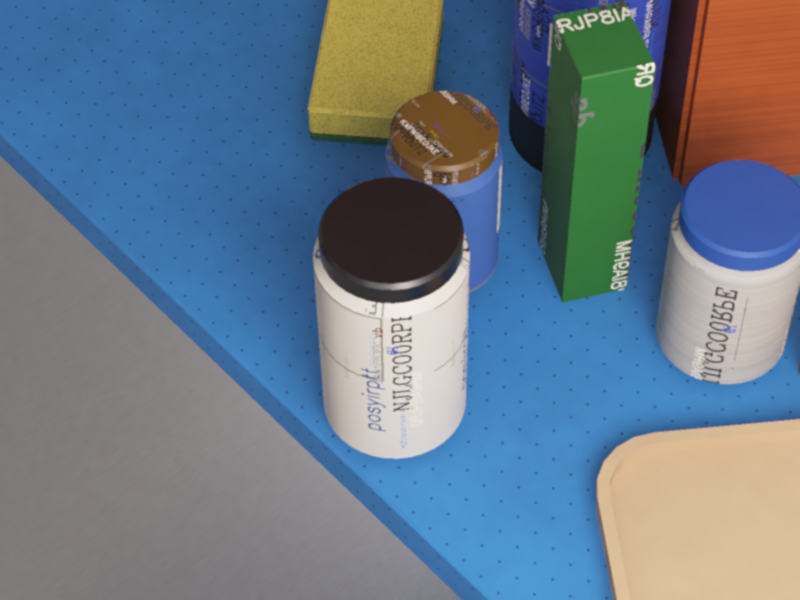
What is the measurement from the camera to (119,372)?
7.307 feet

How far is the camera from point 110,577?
206.7 cm

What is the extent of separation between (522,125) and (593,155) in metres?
0.148

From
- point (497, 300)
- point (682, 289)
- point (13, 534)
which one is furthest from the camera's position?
point (13, 534)

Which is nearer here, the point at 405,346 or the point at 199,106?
the point at 405,346

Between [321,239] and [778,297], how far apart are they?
0.808ft

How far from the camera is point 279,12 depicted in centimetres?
126.9

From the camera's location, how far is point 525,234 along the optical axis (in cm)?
115.4

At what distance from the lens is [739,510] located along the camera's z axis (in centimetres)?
103.5

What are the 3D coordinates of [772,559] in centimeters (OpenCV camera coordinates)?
(19.2, 13.4, 101.7)

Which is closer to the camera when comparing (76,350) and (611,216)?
(611,216)

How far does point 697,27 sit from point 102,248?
0.374 m

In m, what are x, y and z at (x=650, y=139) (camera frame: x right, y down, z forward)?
(0.151, -0.097, 1.189)

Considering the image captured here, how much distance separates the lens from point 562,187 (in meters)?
1.064

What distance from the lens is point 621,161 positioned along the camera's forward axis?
40.80 inches

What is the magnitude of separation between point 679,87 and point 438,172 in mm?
179

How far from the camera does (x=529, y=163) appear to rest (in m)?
1.186
